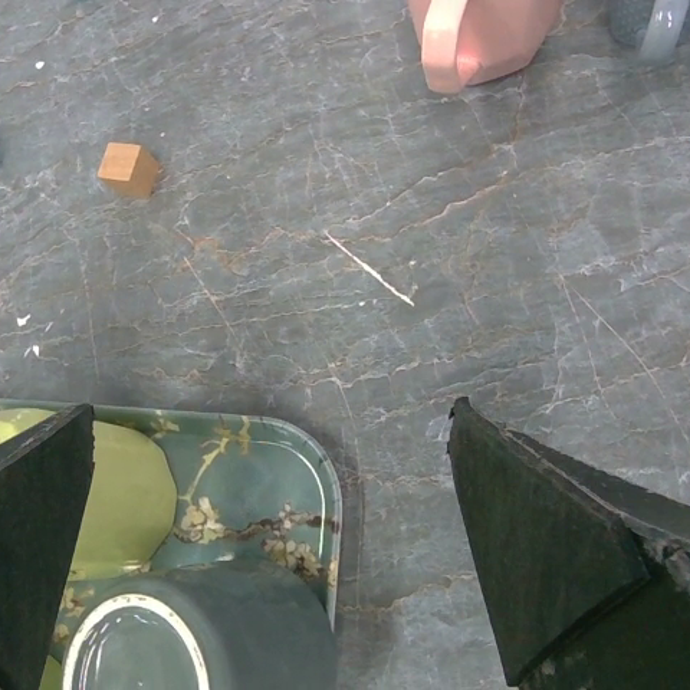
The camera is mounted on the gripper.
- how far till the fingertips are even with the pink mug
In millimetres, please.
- 201 mm
